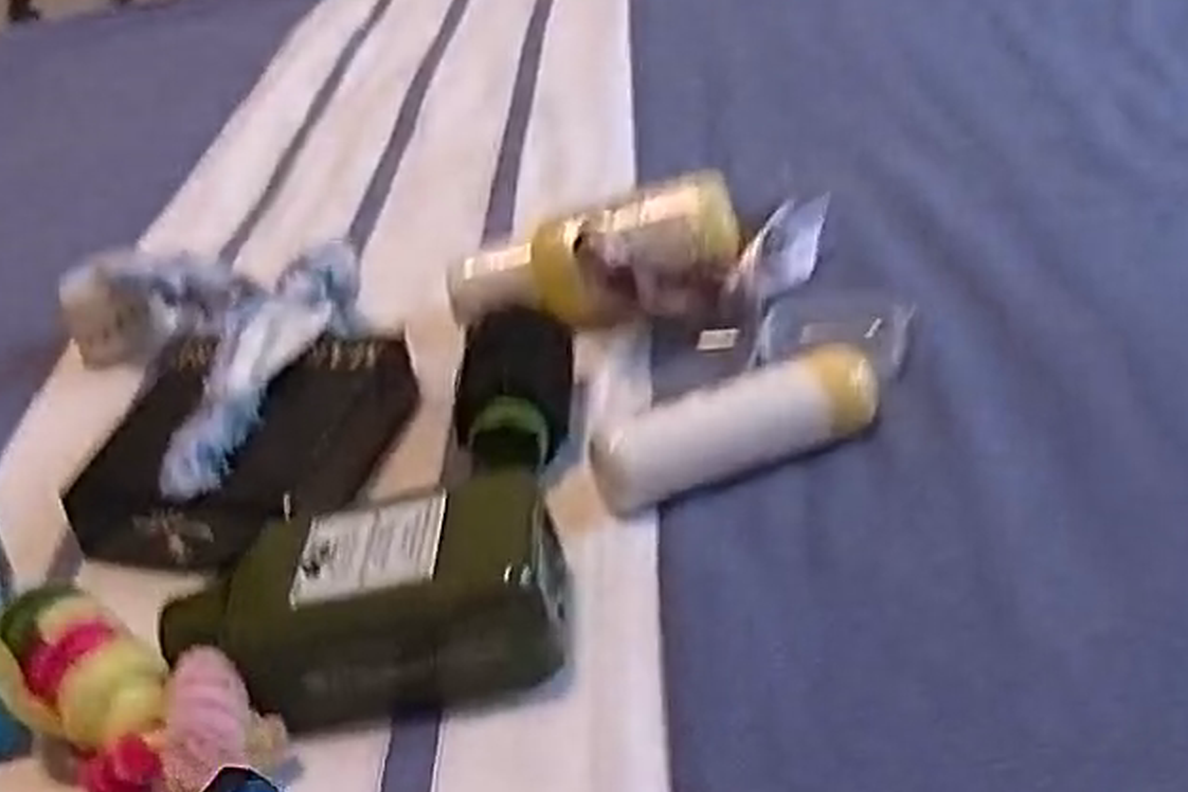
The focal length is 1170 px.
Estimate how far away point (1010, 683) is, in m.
0.20
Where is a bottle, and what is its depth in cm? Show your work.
Position in the image: (643, 256)
Opposite edges: (458, 318), (739, 225)
Size in the image = √((739 - 458)² + (318 - 225)²) = 296 px
True size ≈ 8.1 cm
Distance = focal length · true size / size in the image = 1170 · 8.1 / 296 = 32.0 cm
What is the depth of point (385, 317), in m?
0.33
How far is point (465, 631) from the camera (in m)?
0.20
